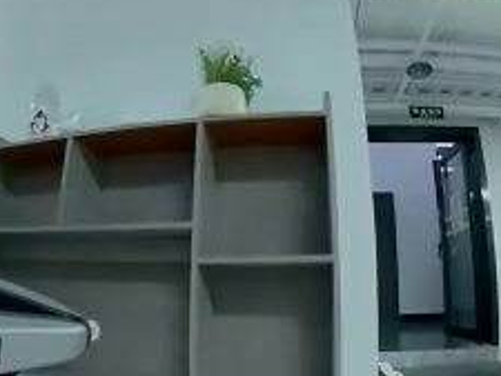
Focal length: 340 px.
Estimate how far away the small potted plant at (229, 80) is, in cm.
72.9
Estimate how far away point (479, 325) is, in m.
3.057
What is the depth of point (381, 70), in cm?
271.8
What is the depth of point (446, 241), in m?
3.683
